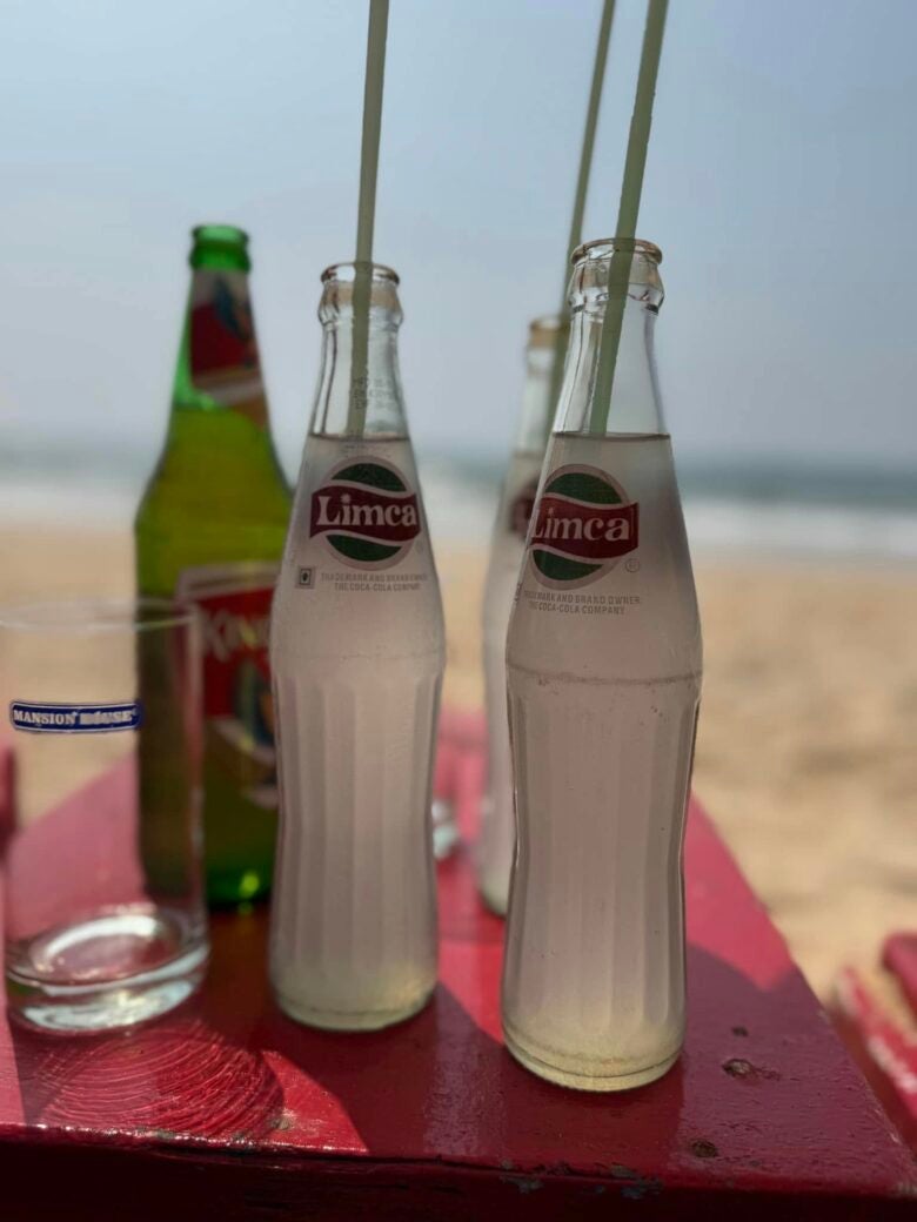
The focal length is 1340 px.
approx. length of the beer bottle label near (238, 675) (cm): 9.7
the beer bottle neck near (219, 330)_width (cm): 2.9
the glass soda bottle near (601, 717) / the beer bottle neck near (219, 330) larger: glass soda bottle
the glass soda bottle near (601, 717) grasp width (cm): 5.6
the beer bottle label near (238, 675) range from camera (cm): 53.7
